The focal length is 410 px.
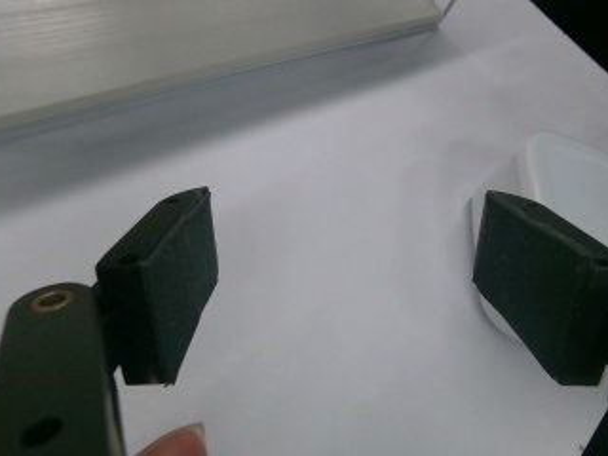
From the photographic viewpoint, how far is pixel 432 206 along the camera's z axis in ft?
0.920

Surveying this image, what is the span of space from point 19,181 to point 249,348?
13.8 centimetres

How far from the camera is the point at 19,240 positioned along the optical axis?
19.1cm

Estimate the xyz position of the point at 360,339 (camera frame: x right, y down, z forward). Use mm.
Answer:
(30, 59, 217)

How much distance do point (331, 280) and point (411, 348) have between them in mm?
57

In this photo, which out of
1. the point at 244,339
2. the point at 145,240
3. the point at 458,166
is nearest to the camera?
the point at 145,240

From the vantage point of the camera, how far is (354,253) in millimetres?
243

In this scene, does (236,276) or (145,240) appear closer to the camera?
(145,240)

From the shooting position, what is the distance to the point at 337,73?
318 millimetres

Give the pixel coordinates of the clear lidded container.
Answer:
(601, 200)

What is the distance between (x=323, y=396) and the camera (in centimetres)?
19.7

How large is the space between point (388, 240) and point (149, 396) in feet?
0.510

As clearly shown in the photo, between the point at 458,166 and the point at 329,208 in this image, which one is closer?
the point at 329,208

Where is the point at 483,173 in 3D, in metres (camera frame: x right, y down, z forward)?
(0.139, -0.042, 0.313)

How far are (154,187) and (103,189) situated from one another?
0.081ft

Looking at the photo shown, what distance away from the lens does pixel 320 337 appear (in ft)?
0.693

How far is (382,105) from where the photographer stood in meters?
0.316

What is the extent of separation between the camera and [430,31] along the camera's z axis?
0.391m
